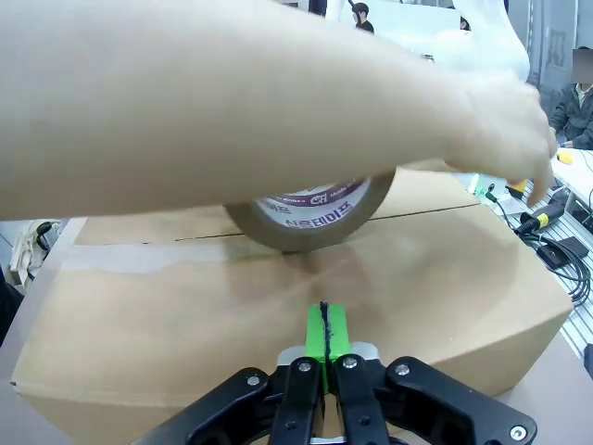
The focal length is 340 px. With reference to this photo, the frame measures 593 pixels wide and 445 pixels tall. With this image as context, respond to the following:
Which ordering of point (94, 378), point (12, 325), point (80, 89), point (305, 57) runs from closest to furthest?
point (80, 89)
point (305, 57)
point (94, 378)
point (12, 325)

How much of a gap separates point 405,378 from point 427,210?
7.48 inches

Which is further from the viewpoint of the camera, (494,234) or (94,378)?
(494,234)

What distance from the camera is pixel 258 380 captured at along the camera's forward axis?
94 mm

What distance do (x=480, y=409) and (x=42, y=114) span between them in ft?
0.490

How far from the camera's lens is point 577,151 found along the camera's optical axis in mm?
887

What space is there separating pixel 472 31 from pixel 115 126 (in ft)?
2.283

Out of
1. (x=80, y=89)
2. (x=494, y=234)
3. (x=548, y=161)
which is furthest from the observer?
(x=494, y=234)

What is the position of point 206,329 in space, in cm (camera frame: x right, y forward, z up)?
(-4.7, 16.8, -5.4)

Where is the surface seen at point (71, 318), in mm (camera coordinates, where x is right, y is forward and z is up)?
(-137, 169, -56)

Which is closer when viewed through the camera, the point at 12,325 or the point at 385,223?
the point at 385,223

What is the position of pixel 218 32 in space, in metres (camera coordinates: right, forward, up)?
(-0.025, 0.094, 0.062)

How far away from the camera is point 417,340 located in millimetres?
158

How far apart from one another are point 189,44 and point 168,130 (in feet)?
0.093

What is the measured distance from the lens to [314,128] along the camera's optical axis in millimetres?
117

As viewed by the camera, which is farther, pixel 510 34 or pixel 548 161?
pixel 510 34

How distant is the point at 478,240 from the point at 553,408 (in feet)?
0.562

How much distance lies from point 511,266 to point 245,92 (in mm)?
205

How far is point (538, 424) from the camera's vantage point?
0.611 feet

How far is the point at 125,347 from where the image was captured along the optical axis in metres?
0.156

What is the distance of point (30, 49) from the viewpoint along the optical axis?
0.069 m

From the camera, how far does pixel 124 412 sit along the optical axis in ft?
0.439

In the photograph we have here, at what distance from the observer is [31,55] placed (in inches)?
2.73
